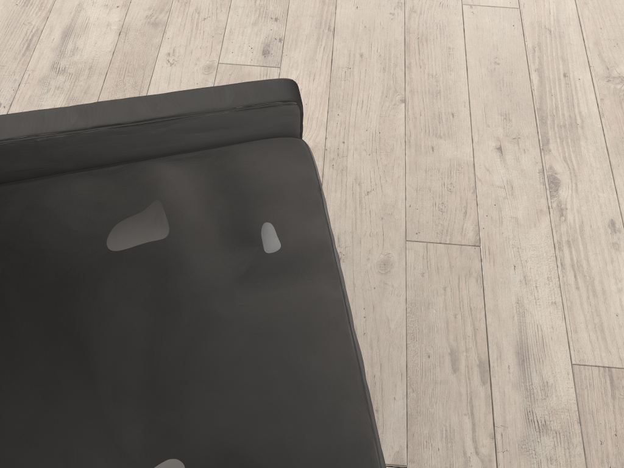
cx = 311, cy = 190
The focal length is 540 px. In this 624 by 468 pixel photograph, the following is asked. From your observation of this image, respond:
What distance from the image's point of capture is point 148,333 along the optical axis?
93cm

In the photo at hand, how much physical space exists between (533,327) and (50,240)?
1.21 metres

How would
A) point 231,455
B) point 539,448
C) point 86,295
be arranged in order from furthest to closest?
point 539,448, point 86,295, point 231,455

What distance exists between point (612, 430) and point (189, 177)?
3.95ft

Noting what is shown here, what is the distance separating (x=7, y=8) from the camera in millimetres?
1984

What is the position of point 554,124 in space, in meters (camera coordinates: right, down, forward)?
(0.80, -0.22, 1.78)

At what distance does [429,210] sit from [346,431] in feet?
2.89

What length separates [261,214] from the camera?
102 centimetres

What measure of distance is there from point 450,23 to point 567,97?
1.62ft

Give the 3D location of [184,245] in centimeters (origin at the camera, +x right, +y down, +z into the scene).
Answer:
(-23, 10, 99)

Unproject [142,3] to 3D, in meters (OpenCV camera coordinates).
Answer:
(-0.63, -0.70, 2.01)

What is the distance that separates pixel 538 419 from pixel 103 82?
5.44 ft

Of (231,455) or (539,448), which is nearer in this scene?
(231,455)

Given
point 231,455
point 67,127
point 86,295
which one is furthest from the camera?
point 67,127

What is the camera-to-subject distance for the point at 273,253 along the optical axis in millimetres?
984

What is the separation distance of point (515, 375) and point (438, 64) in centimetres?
105

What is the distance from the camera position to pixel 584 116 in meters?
1.80

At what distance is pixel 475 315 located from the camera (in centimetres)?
147

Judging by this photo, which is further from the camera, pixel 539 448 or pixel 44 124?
pixel 539 448

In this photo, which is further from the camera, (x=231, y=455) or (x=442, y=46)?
(x=442, y=46)

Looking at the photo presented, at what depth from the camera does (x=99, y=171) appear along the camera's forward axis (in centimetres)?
111

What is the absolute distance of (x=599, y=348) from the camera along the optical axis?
1.44 metres

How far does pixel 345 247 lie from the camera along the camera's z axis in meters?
1.56
